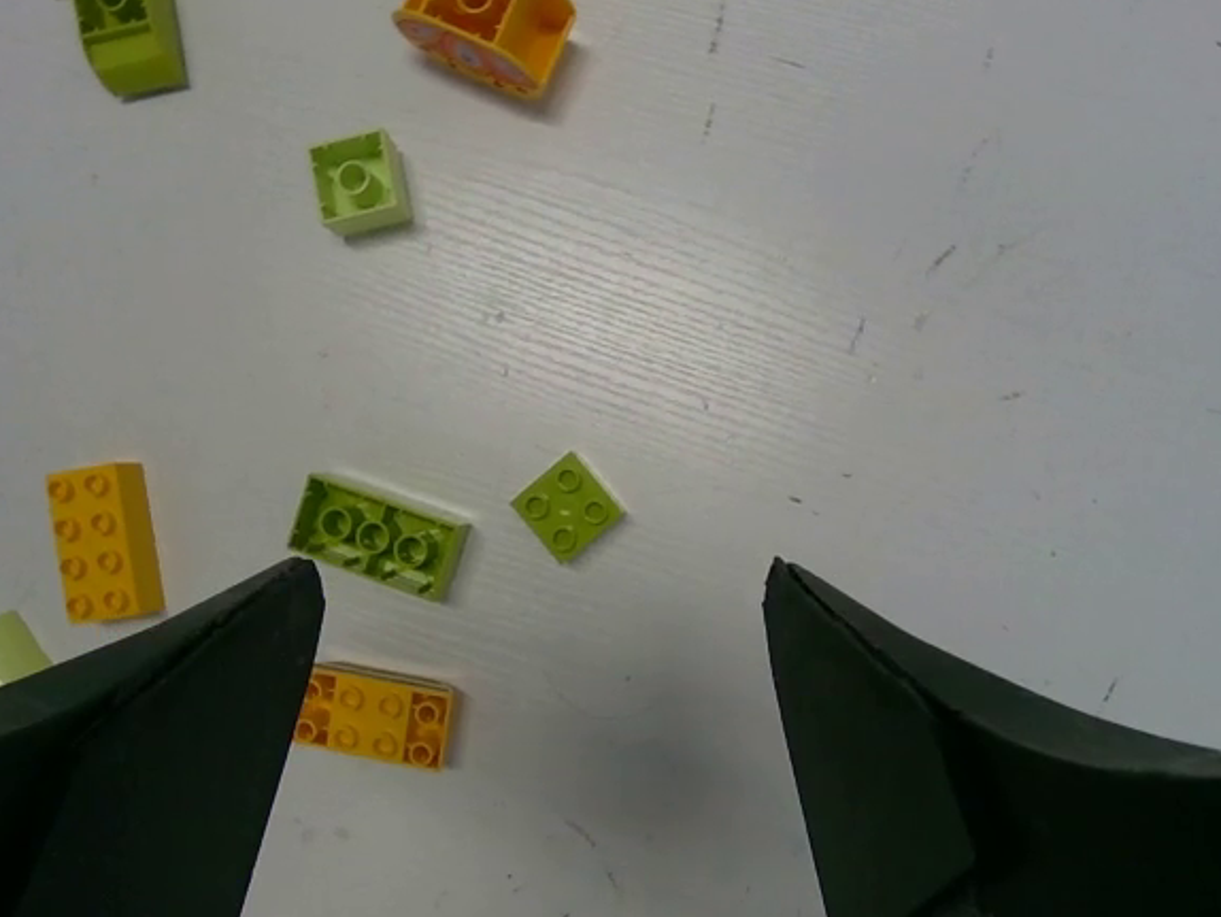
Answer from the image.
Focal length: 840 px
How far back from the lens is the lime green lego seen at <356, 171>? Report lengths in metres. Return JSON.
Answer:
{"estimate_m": 0.327}
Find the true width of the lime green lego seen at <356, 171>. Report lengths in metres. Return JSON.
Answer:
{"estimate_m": 0.035}
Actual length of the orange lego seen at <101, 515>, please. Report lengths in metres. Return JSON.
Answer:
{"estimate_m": 0.062}
